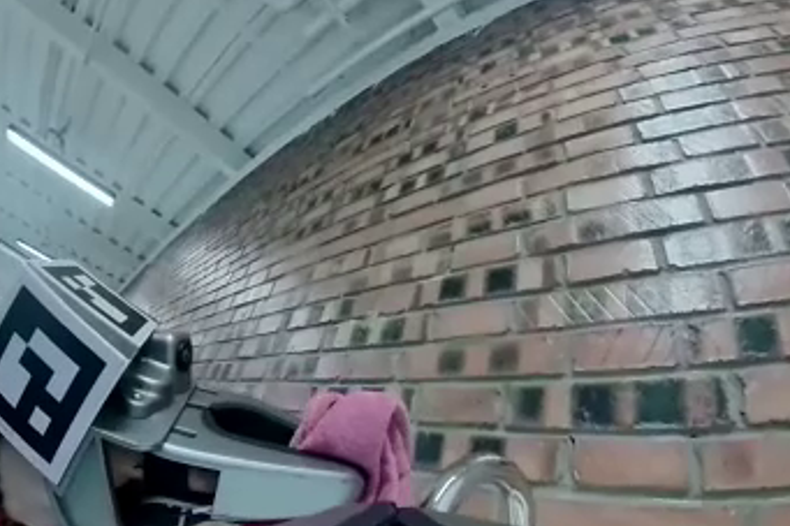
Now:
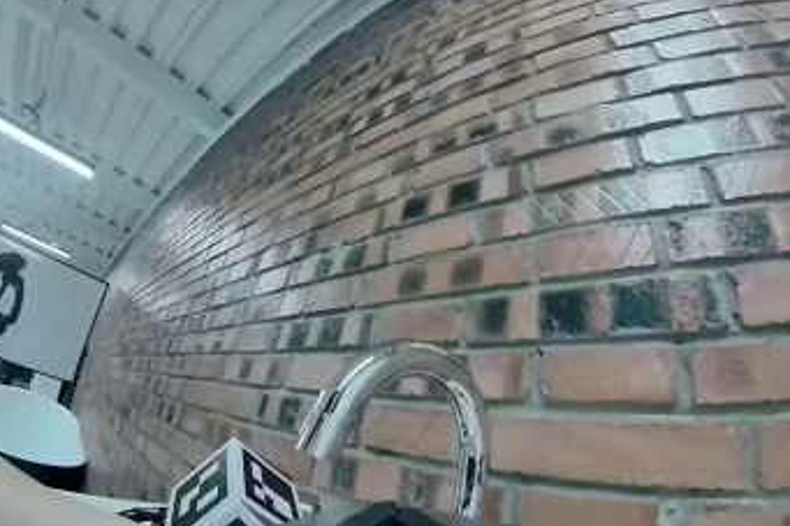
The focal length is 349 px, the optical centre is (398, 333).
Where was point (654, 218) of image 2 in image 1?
[675, 321]
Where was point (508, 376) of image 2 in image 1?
[544, 460]
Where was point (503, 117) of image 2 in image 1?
[537, 204]
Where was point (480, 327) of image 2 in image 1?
[518, 413]
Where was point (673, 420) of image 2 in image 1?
[685, 504]
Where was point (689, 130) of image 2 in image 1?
[709, 234]
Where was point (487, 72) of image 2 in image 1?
[519, 155]
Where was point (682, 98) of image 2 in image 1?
[703, 199]
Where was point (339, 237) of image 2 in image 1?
[375, 307]
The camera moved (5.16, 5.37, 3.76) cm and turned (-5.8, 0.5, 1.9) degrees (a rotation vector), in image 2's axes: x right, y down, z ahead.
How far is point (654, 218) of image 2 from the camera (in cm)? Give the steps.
In image 1: (675, 321)
Lens distortion: too large to triangulate
Depth ≈ 28.0 cm
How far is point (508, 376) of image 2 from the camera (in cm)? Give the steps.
In image 1: (544, 460)
Lens distortion: too large to triangulate
Depth ≈ 32.2 cm
